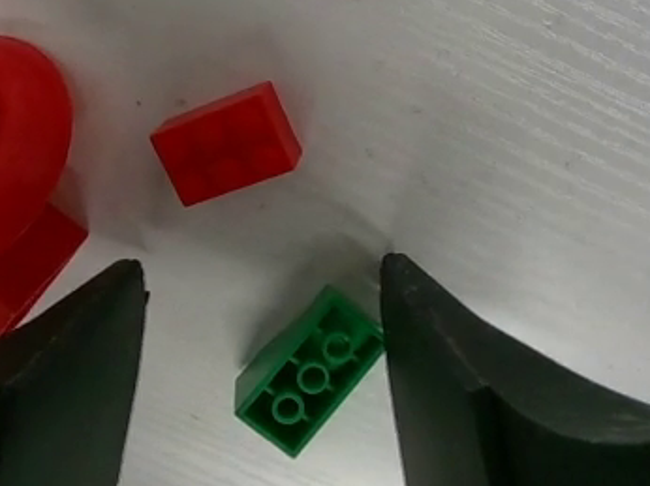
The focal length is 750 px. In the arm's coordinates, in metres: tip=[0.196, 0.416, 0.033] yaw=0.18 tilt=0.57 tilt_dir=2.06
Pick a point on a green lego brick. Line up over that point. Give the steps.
Green lego brick: pixel (310, 372)
Spot straight below the gripper: (270, 257)
Gap right in the image ≈ 0.009 m
Gap up in the image ≈ -0.021 m
Image right, in the arm's axes = (cos(yaw), sin(yaw)) = (cos(0.18), sin(0.18)) = (0.984, 0.179)
Image up, in the arm's axes = (-sin(yaw), cos(yaw)) = (-0.179, 0.984)
Move = gap right * image right + gap up * image up = 0.009 * (0.984, 0.179) + (-0.021) * (-0.179, 0.984) = (0.013, -0.019) m
Target = tip + move = (0.196, 0.416) + (0.013, -0.019) = (0.209, 0.397) m
Length of the move = sqrt(0.013^2 + (-0.019)^2) = 0.023 m
Lined up before the move (within 0.02 m)? 0.023 >= 0.02, so no
